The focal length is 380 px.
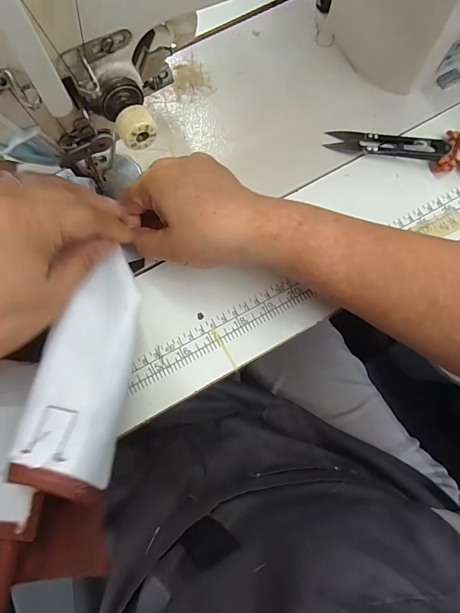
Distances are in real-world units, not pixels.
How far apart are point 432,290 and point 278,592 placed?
19.0 centimetres

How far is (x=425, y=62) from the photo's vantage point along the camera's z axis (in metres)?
0.311

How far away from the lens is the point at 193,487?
0.419m

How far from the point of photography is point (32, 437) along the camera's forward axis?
0.191 m

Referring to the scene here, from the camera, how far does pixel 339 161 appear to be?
0.327 metres

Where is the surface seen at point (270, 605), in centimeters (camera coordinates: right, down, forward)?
(2.1, 15.6, 19.4)

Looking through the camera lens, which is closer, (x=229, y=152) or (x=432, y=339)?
(x=432, y=339)

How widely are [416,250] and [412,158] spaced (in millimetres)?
143

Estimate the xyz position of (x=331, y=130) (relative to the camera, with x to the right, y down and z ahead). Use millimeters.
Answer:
(90, -157, 335)

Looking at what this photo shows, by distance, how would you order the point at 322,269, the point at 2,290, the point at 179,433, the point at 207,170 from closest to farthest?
1. the point at 2,290
2. the point at 322,269
3. the point at 207,170
4. the point at 179,433

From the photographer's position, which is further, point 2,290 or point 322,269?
point 322,269

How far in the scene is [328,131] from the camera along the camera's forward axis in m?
0.336

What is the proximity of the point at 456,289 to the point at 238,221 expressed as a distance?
0.136 metres

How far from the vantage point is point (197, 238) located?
243 millimetres

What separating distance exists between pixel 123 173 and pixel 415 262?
24.6 cm

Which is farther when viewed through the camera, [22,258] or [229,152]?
[229,152]

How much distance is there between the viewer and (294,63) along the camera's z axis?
0.352m

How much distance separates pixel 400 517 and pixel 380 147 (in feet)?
0.937

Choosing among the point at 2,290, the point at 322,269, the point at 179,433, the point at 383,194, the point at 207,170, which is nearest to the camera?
the point at 2,290

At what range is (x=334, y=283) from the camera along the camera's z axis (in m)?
0.235

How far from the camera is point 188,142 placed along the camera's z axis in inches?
13.21

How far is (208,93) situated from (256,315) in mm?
211

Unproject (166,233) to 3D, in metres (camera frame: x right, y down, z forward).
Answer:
(-0.043, -0.049, 0.255)
